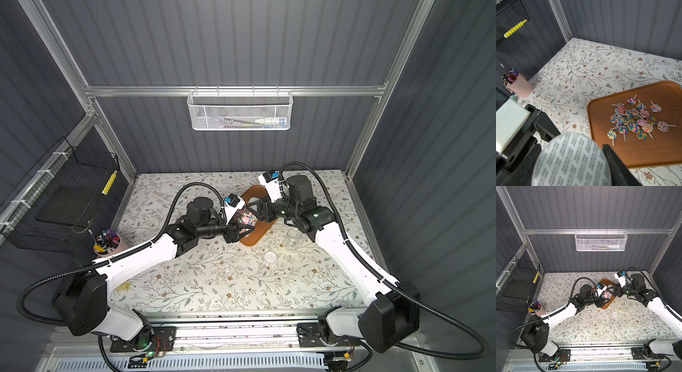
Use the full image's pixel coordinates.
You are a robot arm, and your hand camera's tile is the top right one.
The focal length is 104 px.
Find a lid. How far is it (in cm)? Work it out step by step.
Position in the image: (572, 160)
Opposite edges: (537, 159), (606, 159)
Size in pixels = 606 − 537 = 69 px
Actual size ≈ 4.6 cm
Distance from the camera = focal length × actual size / size in pixels = 104 × 4.6 / 69 = 6.9 cm
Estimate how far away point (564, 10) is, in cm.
66.1
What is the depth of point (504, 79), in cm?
51.7
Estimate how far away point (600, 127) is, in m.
0.360
